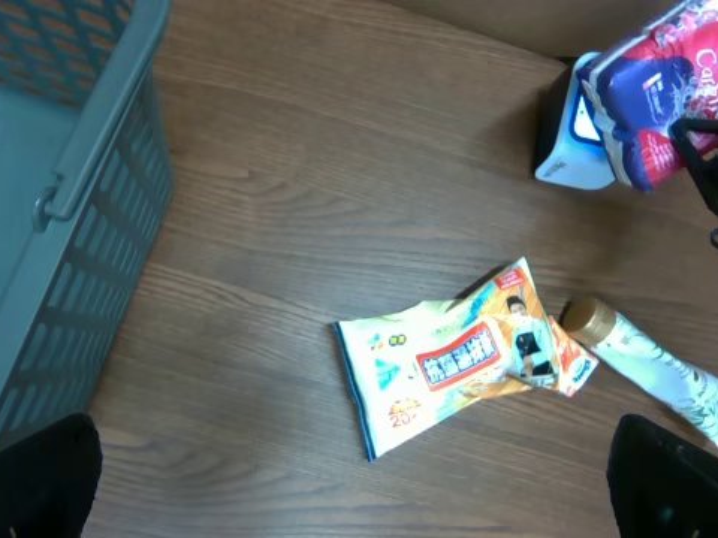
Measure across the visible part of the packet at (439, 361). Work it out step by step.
Physical size ~ 21.4 cm
Edge pixels: (352, 390), (556, 324)
Apparent size = sqrt((556 - 352)**2 + (390 - 324)**2) = 214 px
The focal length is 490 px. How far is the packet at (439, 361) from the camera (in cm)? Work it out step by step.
Depth = focal length * physical size / apparent size = 490 * 21.4 / 214 = 49.0 cm
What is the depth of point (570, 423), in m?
0.520
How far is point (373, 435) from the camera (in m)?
0.465
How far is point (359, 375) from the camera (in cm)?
46.9
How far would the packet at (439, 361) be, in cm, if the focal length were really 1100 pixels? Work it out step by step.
Depth = focal length * physical size / apparent size = 1100 * 21.4 / 214 = 110.0 cm
